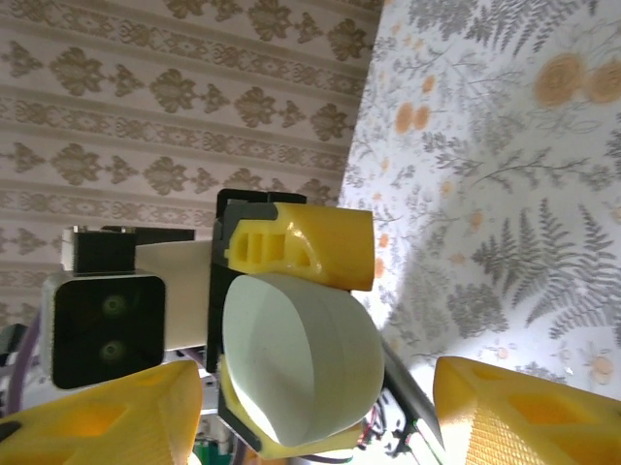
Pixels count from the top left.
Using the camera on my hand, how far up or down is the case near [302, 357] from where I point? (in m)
Up by 0.009 m.
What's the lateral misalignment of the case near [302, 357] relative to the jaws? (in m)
Left by 0.004 m.
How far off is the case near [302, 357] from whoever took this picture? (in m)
0.086 m.
